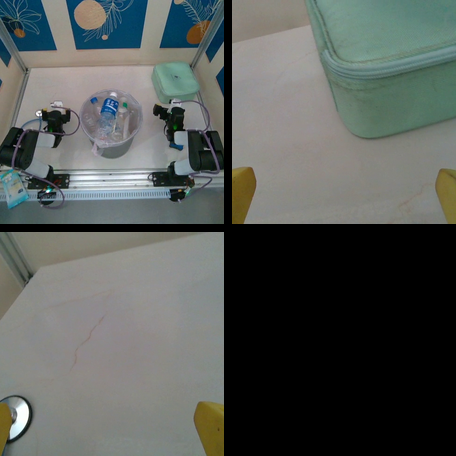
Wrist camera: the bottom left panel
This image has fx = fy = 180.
[INFO] fingers-to-small round metal disc @ (19, 416) vertical offset, tool frame: 0.075 m down
[INFO] the small round metal disc @ (19, 416) lateral offset from the fingertips: 0.082 m to the left
[INFO] viewer distance to the small round metal disc @ (19, 416): 0.185 m
